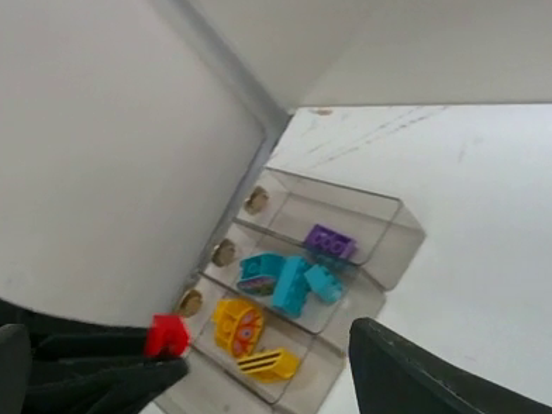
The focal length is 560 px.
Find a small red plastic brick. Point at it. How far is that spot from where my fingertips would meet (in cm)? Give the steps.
Where the fingertips would meet: pixel (188, 332), depth: about 14.9 cm
Small red plastic brick: pixel (169, 337), depth: about 31.3 cm
Ahead = object depth - fingertip depth = 31.3 - 14.9 = 16.4 cm
Right of the fingertips: about -1.6 cm
Down from the fingertips: about 2.4 cm
Distance = sqrt(ahead^2 + right^2 + down^2) = sqrt(16.4^2 + (-1.6)^2 + 2.4^2) = 16.7 cm
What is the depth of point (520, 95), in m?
0.555
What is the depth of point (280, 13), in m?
0.648
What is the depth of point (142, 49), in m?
0.763
